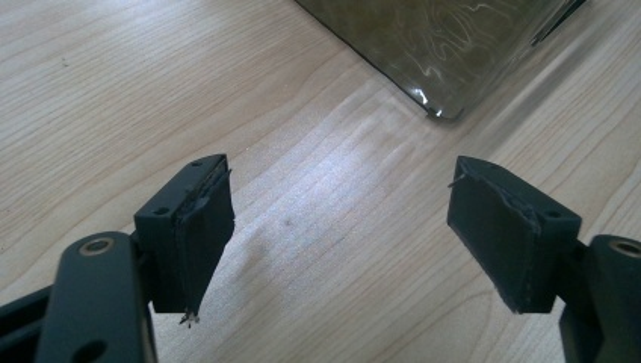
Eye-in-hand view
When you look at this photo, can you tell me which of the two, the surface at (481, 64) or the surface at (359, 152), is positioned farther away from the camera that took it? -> The surface at (359, 152).
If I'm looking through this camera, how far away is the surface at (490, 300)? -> Approx. 0.129 metres.
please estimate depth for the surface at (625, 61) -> Approx. 0.180 metres.
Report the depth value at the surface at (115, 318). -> Approx. 0.053 metres.
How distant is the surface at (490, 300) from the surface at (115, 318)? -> Approx. 0.129 metres.
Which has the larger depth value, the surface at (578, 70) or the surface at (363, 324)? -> The surface at (578, 70).
